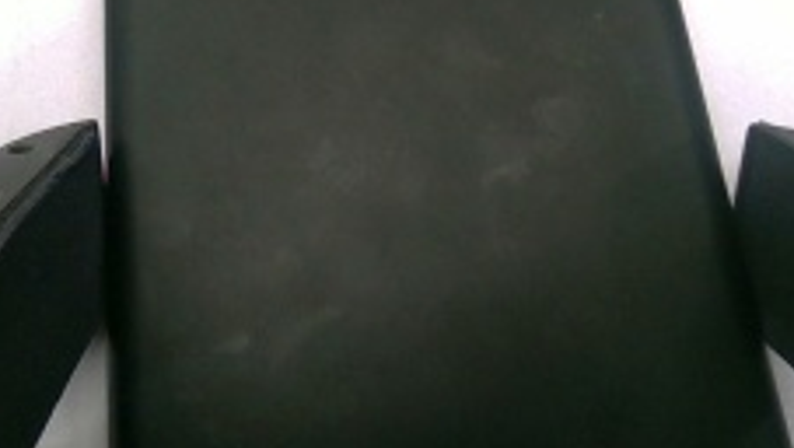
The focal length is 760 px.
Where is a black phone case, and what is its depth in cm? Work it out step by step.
Position in the image: (445, 386)
Opposite edges: (113, 153), (711, 153)
Apparent size = 711 − 113 = 598 px
True size ≈ 6.9 cm
Distance from the camera = focal length × true size / apparent size = 760 × 6.9 / 598 = 8.8 cm
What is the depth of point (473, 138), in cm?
8.7
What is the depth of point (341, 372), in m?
0.081
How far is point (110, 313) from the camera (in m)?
0.086
